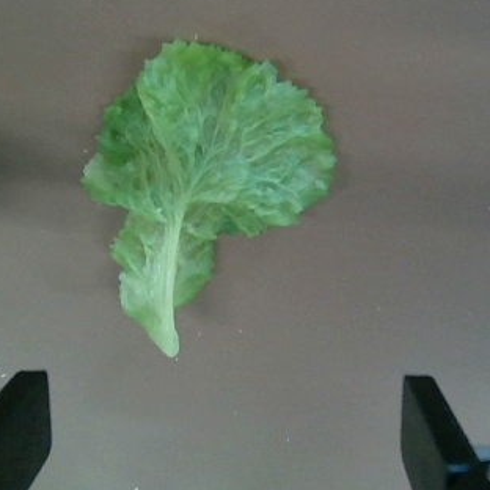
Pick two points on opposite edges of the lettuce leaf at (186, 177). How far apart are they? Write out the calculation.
True size ≈ 9.9 cm
Edge pixels: (110, 106), (247, 234)
Size in pixels = √((247 − 110)² + (234 − 106)²) = 187 px
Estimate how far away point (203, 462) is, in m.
0.43
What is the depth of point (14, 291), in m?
0.36
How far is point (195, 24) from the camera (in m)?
0.28
